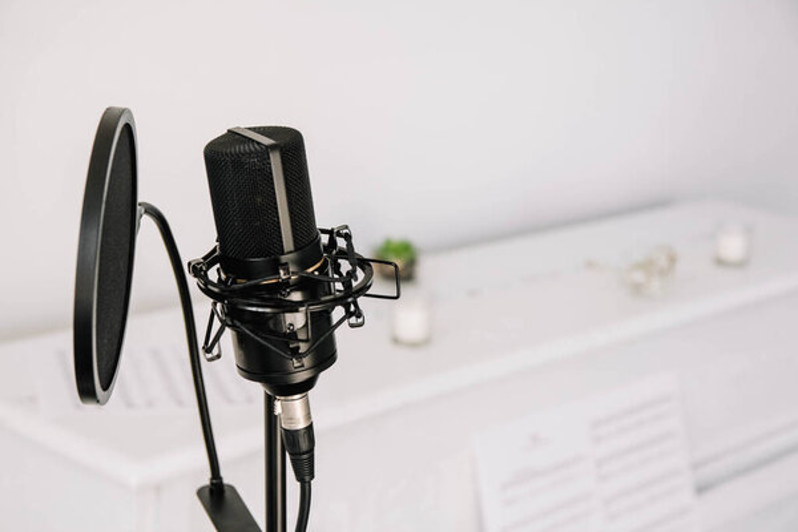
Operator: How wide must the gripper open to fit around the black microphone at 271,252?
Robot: The black microphone at 271,252: about 59 millimeters.
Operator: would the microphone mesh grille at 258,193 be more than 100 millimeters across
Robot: no
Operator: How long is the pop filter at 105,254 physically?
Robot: Around 148 millimeters, longest side.
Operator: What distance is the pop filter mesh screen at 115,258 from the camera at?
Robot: Estimated at 676 millimeters.
